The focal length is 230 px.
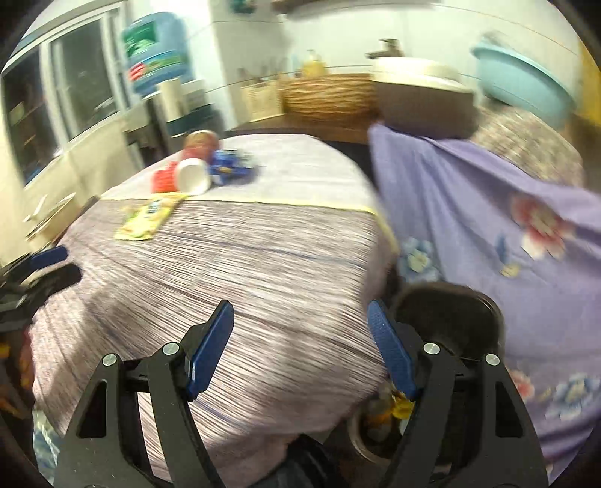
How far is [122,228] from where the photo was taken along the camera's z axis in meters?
0.336

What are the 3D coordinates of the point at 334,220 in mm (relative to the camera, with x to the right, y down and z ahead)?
(38, -26, 260)

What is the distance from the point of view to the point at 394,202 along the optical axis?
532mm

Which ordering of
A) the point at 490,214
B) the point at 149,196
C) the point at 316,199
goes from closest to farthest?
the point at 316,199 → the point at 490,214 → the point at 149,196

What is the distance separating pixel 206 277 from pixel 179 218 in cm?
15.2

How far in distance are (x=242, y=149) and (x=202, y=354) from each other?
512mm

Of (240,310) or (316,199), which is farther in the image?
(316,199)

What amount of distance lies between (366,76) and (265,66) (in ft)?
1.880

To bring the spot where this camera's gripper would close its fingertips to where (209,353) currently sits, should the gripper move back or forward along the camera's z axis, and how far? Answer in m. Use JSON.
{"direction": "back", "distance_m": 0.050}

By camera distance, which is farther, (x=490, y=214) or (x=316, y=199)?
(x=490, y=214)

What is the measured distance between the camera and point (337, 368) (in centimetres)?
15.7

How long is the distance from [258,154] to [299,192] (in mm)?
202

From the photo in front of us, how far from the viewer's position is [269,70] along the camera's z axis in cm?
82.7

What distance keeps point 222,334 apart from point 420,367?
0.084 metres

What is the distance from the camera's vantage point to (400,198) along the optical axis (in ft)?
1.693

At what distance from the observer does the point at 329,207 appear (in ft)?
0.918

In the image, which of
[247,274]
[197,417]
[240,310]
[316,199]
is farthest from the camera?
[316,199]

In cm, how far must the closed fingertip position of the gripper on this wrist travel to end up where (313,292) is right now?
6.3

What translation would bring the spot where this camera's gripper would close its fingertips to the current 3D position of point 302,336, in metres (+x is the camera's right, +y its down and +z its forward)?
(0.000, 0.033, 0.034)

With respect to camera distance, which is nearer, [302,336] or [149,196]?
[302,336]

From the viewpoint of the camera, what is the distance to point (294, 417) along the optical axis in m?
0.134

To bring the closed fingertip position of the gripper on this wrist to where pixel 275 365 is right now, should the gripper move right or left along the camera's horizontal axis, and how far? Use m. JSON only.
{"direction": "left", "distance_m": 0.020}

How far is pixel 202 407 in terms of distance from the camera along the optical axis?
0.124m

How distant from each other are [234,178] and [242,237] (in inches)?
6.67

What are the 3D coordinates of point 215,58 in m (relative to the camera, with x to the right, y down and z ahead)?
(-0.335, -0.717, 0.640)

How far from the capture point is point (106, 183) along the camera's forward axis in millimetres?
798

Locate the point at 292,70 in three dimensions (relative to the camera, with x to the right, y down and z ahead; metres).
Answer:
(-0.040, -0.837, 0.890)
